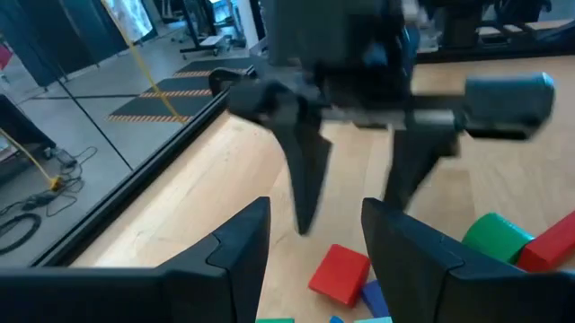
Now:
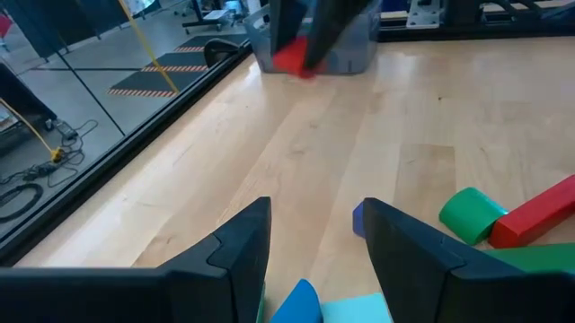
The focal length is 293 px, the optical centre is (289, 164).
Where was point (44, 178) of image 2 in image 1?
[43, 207]
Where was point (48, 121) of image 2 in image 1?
[47, 149]
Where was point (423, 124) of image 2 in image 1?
hidden
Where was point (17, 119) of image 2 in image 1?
[16, 149]
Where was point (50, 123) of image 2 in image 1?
[49, 151]
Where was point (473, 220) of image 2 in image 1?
[498, 246]
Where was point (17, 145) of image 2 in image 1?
[15, 175]
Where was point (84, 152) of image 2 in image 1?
[84, 179]
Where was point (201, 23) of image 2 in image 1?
[198, 49]
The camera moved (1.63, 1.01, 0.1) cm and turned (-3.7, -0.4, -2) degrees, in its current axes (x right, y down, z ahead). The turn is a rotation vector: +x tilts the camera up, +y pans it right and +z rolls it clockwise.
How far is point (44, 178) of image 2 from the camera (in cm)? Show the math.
In image 1: (43, 207)
Lens distortion: small
Corrected for the turn = (43, 207) rotated by (3.7, 0.4, 2) degrees = (47, 179)
Parallax in x = 47 - 44 = 3 px, too small to triangulate
Depth by eye ≈ 192.5 cm
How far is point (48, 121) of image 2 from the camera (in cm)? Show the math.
In image 1: (47, 149)
Lens distortion: small
Corrected for the turn = (47, 149) rotated by (3.7, 0.4, 2) degrees = (50, 122)
Parallax in x = 50 - 48 = 2 px, too small to triangulate
Depth by eye ≈ 251.1 cm
